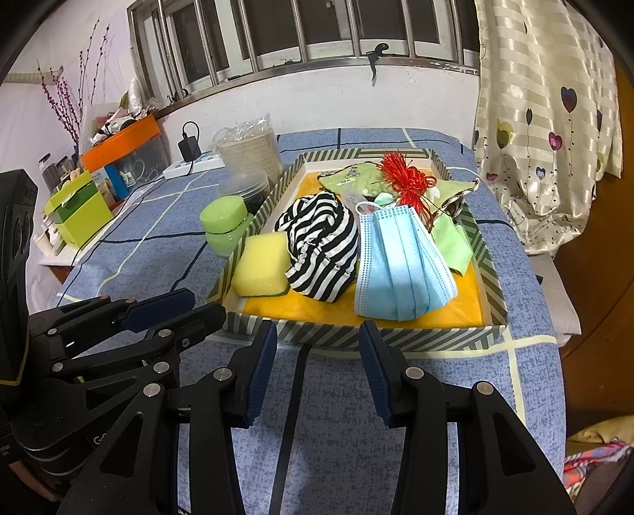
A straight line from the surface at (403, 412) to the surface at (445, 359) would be 109mm long.
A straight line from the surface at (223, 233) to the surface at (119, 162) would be 688mm long.
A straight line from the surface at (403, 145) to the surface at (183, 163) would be 577mm long.
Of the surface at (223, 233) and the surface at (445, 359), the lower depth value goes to the surface at (445, 359).
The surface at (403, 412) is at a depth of 63mm.
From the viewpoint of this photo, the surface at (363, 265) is 190mm away.
